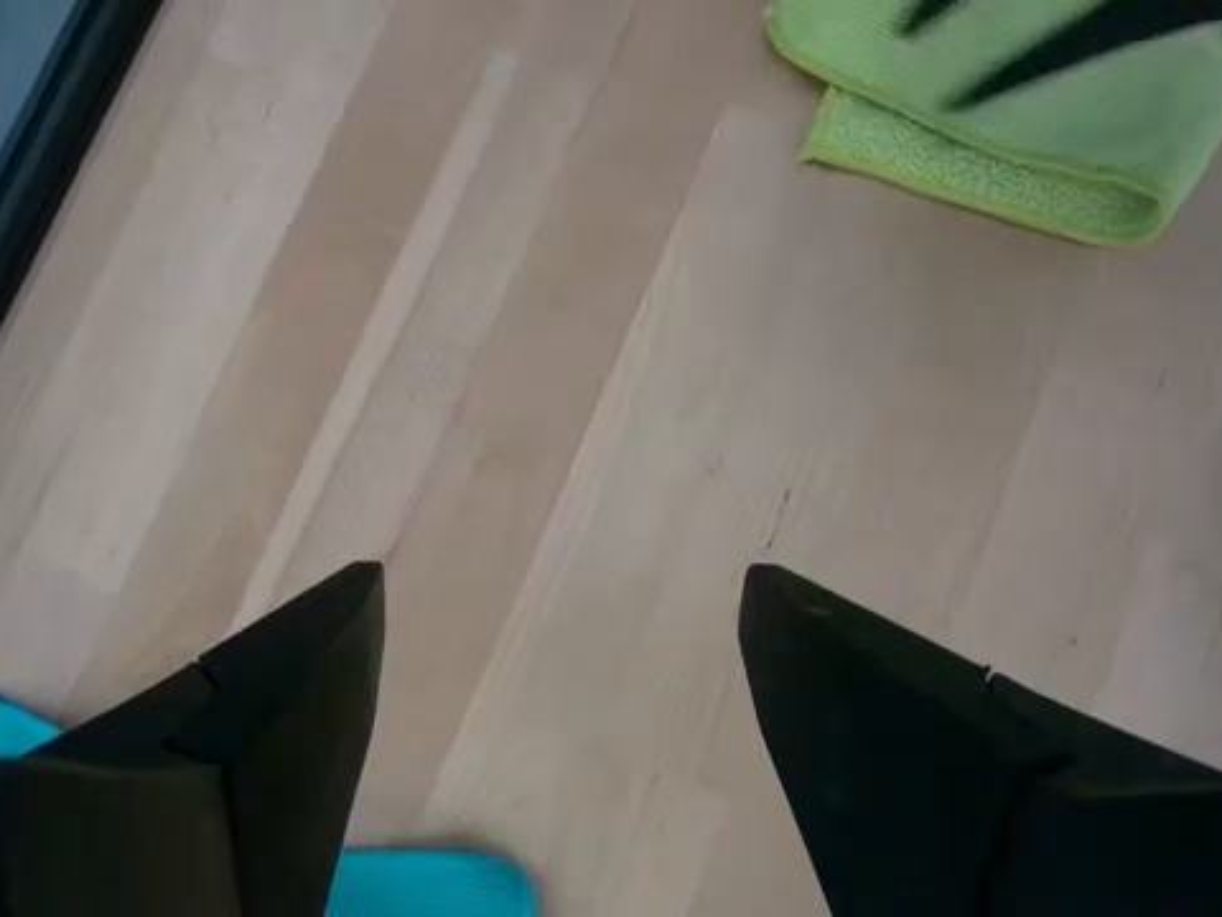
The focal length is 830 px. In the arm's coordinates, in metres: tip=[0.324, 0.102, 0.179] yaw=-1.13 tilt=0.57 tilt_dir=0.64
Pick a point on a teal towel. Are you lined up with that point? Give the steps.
Teal towel: pixel (393, 882)
Spot straight below the gripper: (592, 633)
Error right in the picture ≈ -0.070 m
Error up in the picture ≈ -0.084 m
Picture right, in the arm's axes = (cos(yaw), sin(yaw)) = (cos(-1.13), sin(-1.13)) = (0.427, -0.904)
Picture up, in the arm's axes = (-sin(yaw), cos(yaw)) = (0.904, 0.427)
Move = error right · picture right + error up · picture up = -0.070 · (0.427, -0.904) + (-0.084) · (0.904, 0.427) = (-0.106, 0.027) m
Target = tip + move = (0.324, 0.102) + (-0.106, 0.027) = (0.218, 0.129) m
Distance to move = √((-0.106)² + 0.027²) = 0.109 m
Lined up (within 0.02 m)? 0.109 ≥ 0.02, so no
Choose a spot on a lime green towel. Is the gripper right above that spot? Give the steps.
Lime green towel: pixel (1078, 156)
Spot straight below the gripper: (592, 633)
Error right in the picture ≈ 0.175 m
Error up in the picture ≈ 0.163 m
Picture right, in the arm's axes = (cos(yaw), sin(yaw)) = (cos(-1.13), sin(-1.13)) = (0.427, -0.904)
Picture up, in the arm's axes = (-sin(yaw), cos(yaw)) = (0.904, 0.427)
Move = error right · picture right + error up · picture up = 0.175 · (0.427, -0.904) + 0.163 · (0.904, 0.427) = (0.222, -0.089) m
Target = tip + move = (0.324, 0.102) + (0.222, -0.089) = (0.546, 0.013) m
Distance to move = √(0.222² + (-0.089)²) = 0.239 m
Lined up (within 0.02 m)? 0.239 ≥ 0.02, so no
